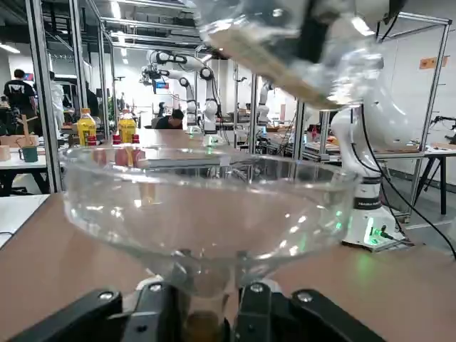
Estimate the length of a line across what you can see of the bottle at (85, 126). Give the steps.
Actual size ≈ 5.7 cm
Edge pixels: (78, 128), (95, 125)
Size in the image = √((95 − 78)² + (128 − 125)²) = 17 px
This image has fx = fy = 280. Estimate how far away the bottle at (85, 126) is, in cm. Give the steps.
Depth = focal length × actual size / size in the image = 280 × 5.7 / 17 = 93.9 cm
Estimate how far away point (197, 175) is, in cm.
20.9
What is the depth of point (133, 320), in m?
0.082
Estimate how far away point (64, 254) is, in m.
0.703
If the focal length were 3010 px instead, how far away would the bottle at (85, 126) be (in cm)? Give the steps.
Depth = focal length × actual size / size in the image = 3010 × 5.7 / 17 = 1009.2 cm
